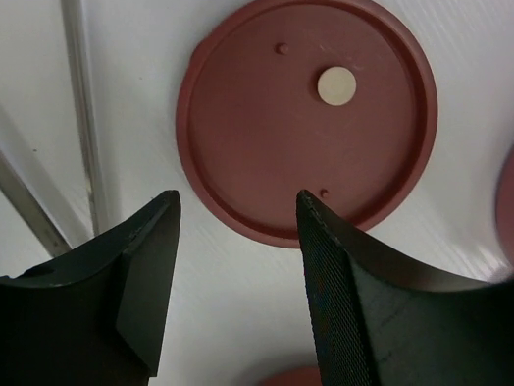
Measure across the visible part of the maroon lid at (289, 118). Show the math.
Physical size ≈ 14.4 cm
Edges: (179, 147), (432, 82)
Apparent size = √((432 − 179)² + (147 − 82)²) = 261 px
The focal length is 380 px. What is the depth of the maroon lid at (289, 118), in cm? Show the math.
Distance = focal length × physical size / apparent size = 380 × 14.4 / 261 = 21.0 cm
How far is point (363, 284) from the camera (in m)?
0.07
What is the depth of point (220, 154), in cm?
22.1
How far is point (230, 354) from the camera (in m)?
0.25
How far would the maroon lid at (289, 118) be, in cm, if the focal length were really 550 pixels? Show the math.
Distance = focal length × physical size / apparent size = 550 × 14.4 / 261 = 30.3 cm
